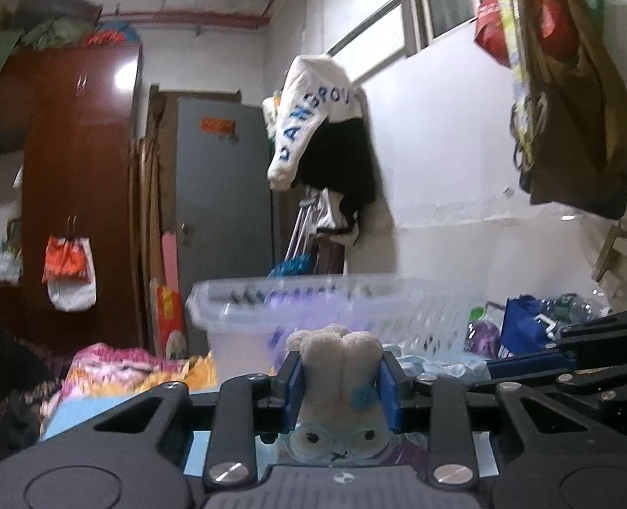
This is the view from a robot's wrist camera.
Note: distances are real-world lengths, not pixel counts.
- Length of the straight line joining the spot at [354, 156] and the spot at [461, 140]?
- roughly 506 mm
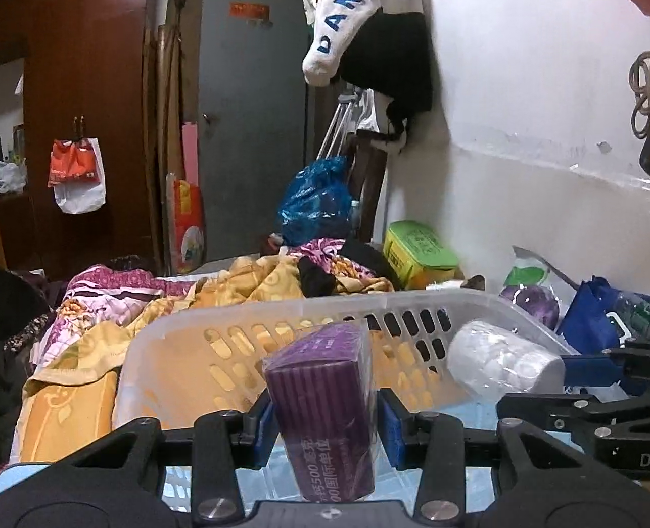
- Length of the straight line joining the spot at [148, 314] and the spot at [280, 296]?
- roughly 374 mm
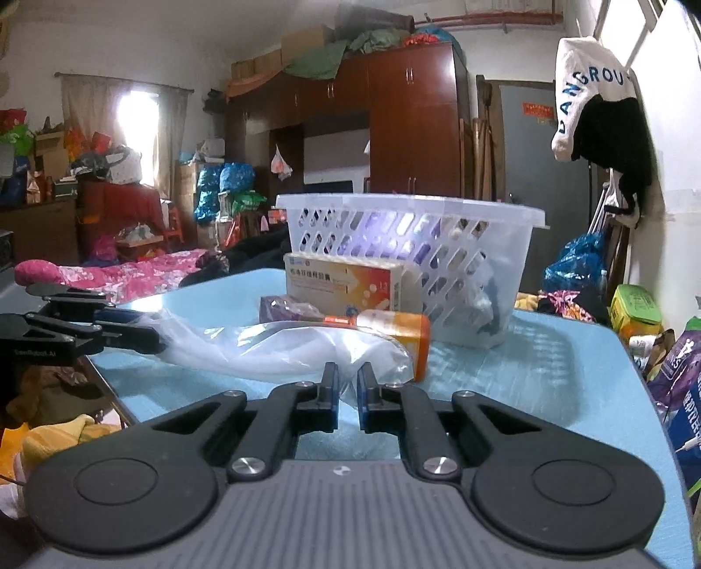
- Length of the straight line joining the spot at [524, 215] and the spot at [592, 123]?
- roughly 1144 mm
